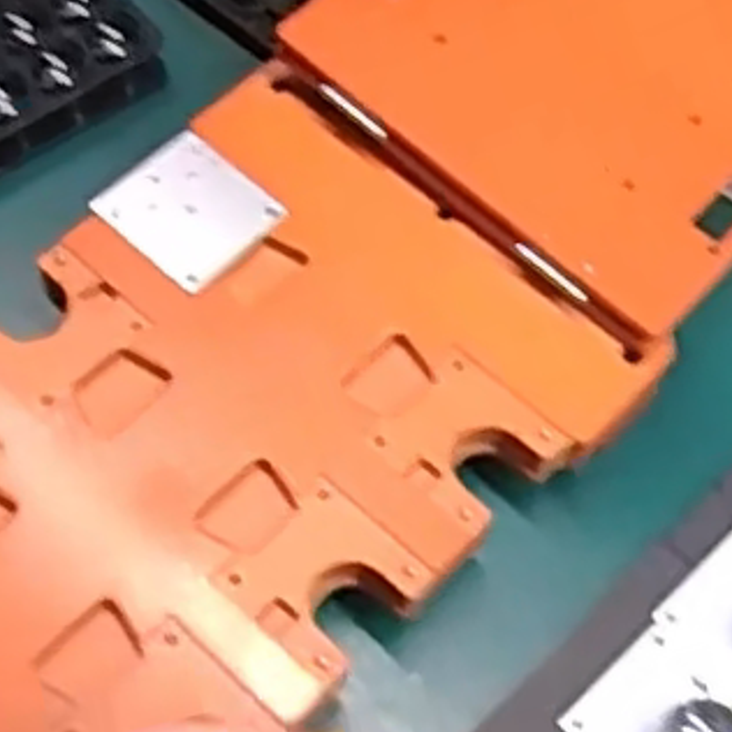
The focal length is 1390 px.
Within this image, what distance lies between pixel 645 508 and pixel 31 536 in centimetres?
18.7

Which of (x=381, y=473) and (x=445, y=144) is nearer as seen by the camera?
(x=381, y=473)

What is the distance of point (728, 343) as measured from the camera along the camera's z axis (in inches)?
18.29

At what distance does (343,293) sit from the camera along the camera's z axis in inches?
17.20

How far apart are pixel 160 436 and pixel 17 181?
0.431 feet

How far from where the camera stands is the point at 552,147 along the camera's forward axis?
451mm

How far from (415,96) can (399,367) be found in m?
0.094

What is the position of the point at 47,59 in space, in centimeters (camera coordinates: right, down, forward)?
(-11.5, -11.1, 49.4)

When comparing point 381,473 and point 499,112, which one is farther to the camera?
point 499,112

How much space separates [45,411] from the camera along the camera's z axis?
41.4 cm

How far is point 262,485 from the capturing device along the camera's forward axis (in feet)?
1.330

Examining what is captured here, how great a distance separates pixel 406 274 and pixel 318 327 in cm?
3.4

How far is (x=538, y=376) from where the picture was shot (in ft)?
1.390

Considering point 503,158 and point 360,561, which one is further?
point 503,158

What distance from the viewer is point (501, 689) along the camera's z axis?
0.410 m

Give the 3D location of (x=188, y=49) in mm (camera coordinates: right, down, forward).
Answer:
(-67, -119, 518)

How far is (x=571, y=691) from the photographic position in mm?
407

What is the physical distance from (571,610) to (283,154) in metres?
0.174

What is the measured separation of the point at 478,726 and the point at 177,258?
0.551 ft

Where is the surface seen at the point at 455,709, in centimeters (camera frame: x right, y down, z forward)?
(2.6, 10.0, 40.7)

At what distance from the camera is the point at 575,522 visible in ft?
1.429
